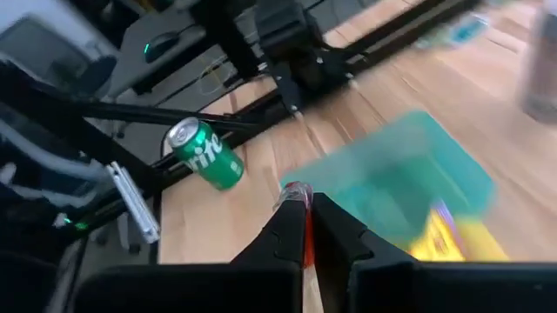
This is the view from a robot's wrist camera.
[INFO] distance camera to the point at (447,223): 9.1 inches
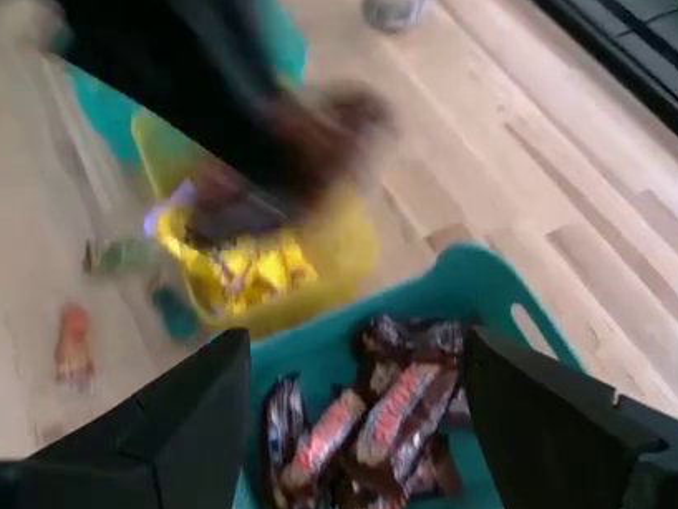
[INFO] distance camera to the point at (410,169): 18.6 inches
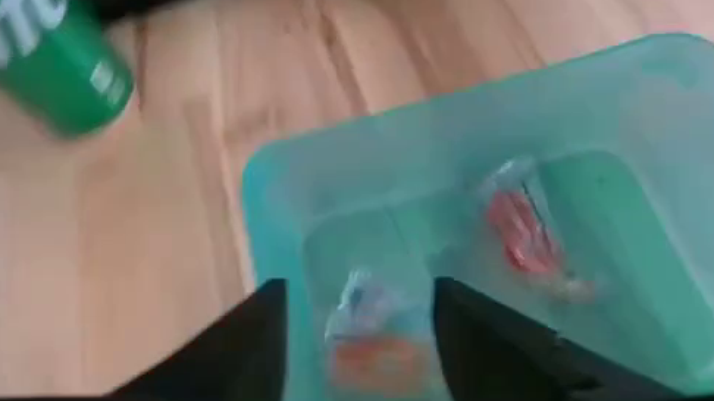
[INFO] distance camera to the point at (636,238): 8.9 inches
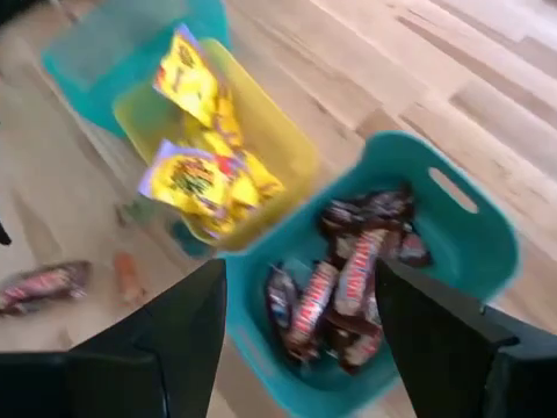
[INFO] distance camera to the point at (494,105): 15.0 inches
